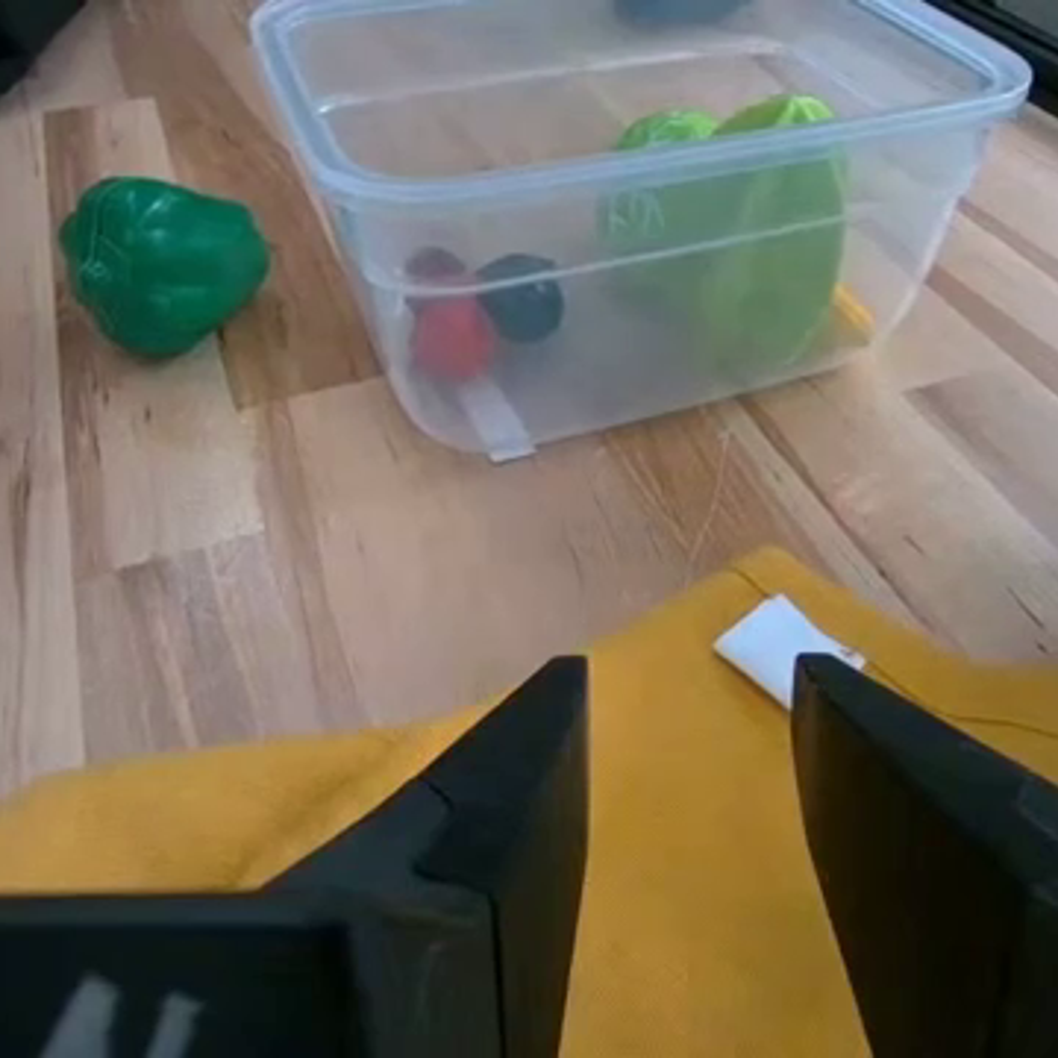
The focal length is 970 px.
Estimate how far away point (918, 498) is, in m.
0.251
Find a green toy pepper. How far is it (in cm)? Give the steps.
Pixel: (166, 248)
Opposite edges: (88, 309), (224, 201)
Span in the image = sqrt((224 - 88)^2 + (309 - 201)^2) = 174 px
Actual span ≈ 4.7 cm
Distance from the camera = focal length * actual span / span in the image = 970 * 4.7 / 174 = 26.2 cm
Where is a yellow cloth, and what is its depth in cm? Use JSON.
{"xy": [706, 965], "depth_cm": 16.1}
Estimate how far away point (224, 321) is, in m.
0.279
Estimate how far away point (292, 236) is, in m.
0.330
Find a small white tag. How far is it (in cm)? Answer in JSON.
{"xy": [774, 633], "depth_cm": 19.5}
